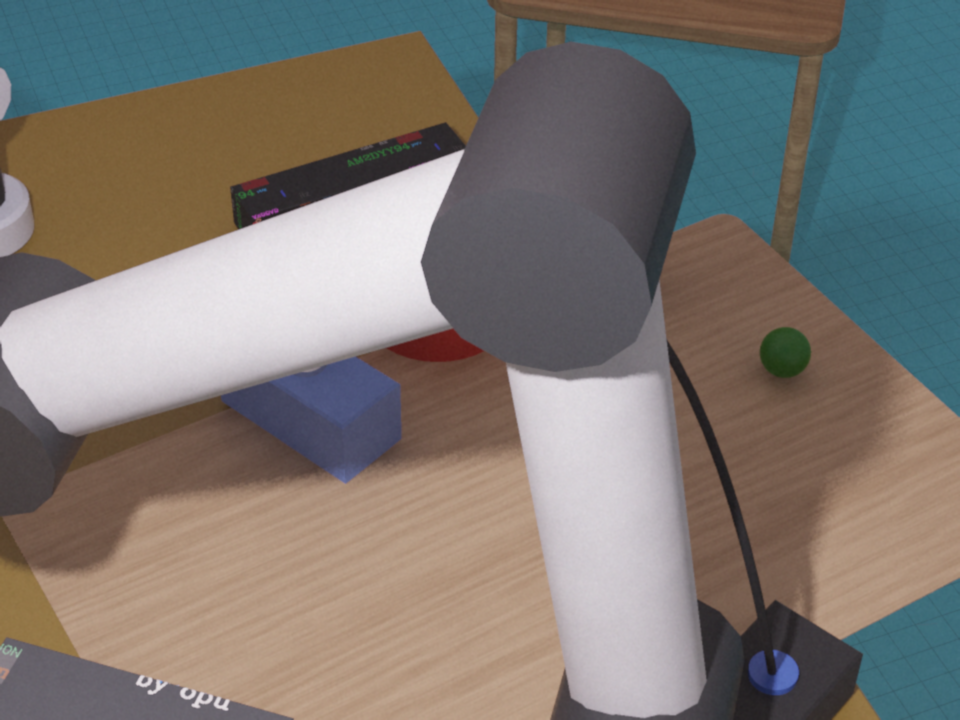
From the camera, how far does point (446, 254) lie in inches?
28.52

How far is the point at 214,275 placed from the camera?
0.826 m

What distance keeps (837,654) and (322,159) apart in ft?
1.971

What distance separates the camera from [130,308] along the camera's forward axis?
0.856 metres

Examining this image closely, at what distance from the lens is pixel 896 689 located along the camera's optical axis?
2.091m

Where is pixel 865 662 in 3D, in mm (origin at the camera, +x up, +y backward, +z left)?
(-346, -2118, -441)

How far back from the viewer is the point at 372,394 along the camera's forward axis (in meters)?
1.258

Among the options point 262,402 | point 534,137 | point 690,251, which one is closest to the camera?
point 534,137

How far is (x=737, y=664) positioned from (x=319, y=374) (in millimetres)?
408

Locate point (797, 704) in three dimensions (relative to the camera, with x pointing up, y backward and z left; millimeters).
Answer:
(-203, -1093, -187)

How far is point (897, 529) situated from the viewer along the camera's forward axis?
49.28 inches

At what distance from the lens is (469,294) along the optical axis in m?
0.736

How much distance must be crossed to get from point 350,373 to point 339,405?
32mm

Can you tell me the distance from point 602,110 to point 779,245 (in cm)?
175.0

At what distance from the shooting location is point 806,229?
267.9 cm

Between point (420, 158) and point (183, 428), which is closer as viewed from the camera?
point (183, 428)

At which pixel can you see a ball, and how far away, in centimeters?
(785, 352), 133.1 centimeters

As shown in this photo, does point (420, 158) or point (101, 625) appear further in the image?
point (420, 158)
